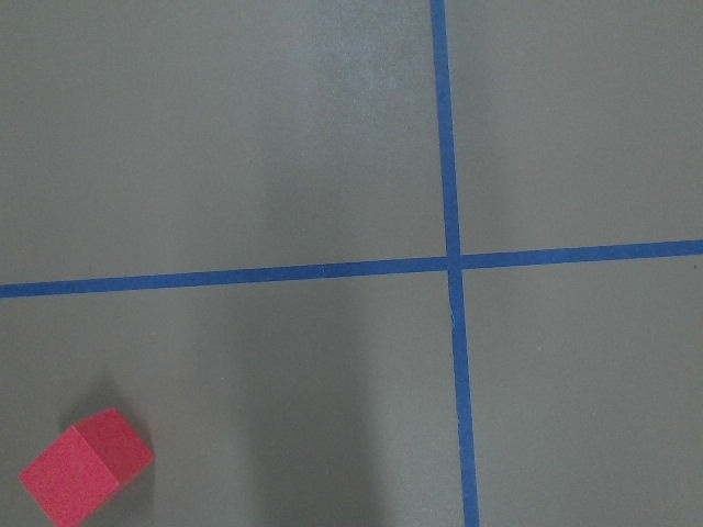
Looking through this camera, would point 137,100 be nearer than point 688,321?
No

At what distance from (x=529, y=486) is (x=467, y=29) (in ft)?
1.061

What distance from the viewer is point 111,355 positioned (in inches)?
14.70

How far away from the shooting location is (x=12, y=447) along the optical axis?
0.376 metres

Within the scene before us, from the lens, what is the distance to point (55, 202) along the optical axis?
38.3 cm

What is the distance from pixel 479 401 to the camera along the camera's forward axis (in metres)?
0.350

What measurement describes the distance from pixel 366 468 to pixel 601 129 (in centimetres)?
28.8

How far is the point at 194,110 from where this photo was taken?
1.238 feet

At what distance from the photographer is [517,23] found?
1.181 ft

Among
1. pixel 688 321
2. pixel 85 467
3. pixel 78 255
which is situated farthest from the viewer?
pixel 78 255

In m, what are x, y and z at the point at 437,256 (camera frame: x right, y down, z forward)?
(0.061, -0.004, 0.357)

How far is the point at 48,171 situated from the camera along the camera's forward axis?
385mm

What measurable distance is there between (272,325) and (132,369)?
11.0 centimetres

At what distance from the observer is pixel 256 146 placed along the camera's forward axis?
0.372 meters

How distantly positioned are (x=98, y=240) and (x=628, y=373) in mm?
390

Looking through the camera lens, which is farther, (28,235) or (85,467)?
(28,235)

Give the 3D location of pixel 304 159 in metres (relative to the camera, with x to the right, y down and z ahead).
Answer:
(-0.034, -0.074, 0.368)

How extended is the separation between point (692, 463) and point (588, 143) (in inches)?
8.94

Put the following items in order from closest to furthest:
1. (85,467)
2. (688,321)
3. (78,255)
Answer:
(85,467), (688,321), (78,255)

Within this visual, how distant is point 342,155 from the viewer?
0.366m

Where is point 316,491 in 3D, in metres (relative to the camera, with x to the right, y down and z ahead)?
(-0.024, 0.162, 0.356)

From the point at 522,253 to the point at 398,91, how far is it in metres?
0.145
